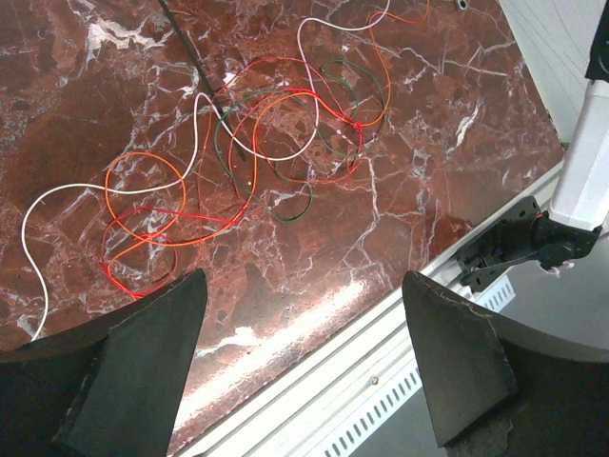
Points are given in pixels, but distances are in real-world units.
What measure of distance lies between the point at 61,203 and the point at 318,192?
271 millimetres

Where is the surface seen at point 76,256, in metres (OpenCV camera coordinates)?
(-0.217, 0.026, 0.350)

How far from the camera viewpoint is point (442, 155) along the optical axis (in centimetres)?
54.7

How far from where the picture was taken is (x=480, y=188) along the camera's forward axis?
57.2 cm

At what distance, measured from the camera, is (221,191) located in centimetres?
41.2

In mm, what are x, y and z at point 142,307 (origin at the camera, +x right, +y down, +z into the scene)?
(-44, 21, 101)

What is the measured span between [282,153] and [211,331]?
0.713ft

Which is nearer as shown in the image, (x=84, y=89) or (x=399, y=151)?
(x=84, y=89)

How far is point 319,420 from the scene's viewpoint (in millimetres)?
429

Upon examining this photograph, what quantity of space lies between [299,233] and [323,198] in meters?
0.055

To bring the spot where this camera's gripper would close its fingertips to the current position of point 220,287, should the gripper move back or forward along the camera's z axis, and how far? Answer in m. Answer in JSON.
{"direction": "forward", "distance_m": 0.251}

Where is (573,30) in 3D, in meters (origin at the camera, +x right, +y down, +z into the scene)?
(0.459, -0.341, 0.633)

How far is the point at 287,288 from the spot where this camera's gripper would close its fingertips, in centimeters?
28.6

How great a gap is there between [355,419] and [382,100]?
41.5cm

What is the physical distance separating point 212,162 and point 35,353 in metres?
0.364

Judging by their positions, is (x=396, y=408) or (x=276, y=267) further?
(x=396, y=408)

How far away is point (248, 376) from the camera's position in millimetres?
403

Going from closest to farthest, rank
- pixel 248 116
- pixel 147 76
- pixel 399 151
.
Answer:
pixel 147 76 → pixel 248 116 → pixel 399 151

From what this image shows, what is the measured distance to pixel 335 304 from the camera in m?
0.454

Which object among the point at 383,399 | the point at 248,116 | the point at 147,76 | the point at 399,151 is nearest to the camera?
the point at 147,76

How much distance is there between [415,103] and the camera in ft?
1.764

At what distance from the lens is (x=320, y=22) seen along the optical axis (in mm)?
487

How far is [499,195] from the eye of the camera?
1.930 feet

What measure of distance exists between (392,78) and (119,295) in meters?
0.444

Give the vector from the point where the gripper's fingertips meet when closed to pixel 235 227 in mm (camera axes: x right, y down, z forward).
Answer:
(-71, -21, 264)

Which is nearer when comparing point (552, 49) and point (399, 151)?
point (399, 151)

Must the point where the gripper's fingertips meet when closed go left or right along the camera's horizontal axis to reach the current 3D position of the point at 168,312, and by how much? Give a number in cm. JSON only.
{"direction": "left", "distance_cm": 3.4}
